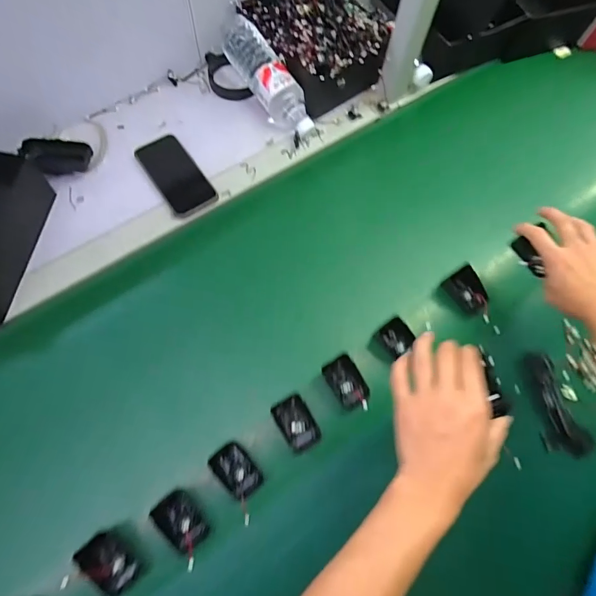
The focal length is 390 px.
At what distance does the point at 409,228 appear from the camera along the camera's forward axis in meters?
0.824

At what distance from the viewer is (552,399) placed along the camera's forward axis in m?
0.520

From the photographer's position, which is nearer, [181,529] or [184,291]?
[181,529]

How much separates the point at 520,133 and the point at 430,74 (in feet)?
0.760

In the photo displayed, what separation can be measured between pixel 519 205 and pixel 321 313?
0.463m

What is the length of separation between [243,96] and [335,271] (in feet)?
1.215

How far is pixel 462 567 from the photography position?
0.469 metres

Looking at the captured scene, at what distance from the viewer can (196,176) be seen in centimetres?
64.2

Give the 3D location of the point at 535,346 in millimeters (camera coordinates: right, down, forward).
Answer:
(343, 70, 565)

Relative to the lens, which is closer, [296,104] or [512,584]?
[512,584]

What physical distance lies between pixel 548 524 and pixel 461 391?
0.910 feet

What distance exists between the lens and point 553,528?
472 millimetres

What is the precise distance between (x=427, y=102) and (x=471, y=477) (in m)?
0.702

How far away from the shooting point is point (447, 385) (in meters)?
0.353

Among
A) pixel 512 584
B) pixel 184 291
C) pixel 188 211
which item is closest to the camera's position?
pixel 512 584

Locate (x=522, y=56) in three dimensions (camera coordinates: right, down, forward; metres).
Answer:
(0.460, -0.494, 0.799)

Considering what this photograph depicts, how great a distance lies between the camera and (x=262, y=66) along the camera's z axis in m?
0.657

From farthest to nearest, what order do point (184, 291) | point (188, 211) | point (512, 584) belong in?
point (184, 291) > point (188, 211) > point (512, 584)

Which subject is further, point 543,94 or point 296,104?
point 543,94

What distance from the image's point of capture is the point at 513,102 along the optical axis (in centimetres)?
77.0

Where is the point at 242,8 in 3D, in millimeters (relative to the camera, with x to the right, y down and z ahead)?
(-98, -513, 690)

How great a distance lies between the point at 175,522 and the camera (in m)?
0.460

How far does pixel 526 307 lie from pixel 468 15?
19.67 inches
